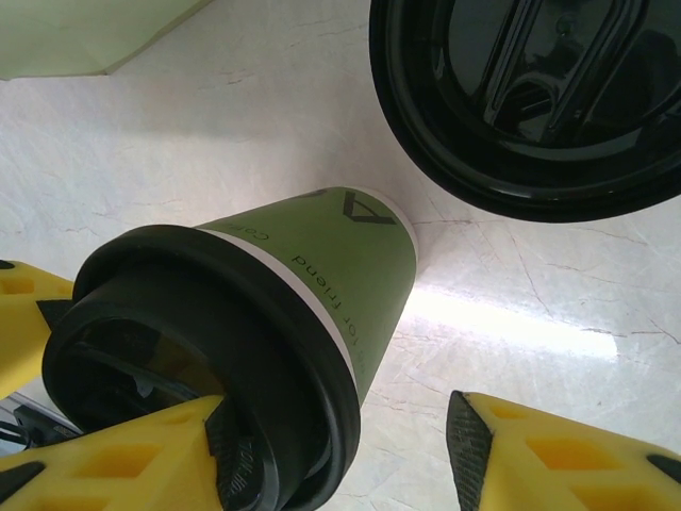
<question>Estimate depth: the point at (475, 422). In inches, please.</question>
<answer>3.0</answer>
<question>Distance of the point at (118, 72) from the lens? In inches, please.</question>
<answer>9.0</answer>
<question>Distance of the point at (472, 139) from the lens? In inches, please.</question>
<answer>4.4</answer>
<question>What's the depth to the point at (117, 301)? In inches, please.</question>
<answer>3.6</answer>
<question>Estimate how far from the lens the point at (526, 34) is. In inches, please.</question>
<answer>4.1</answer>
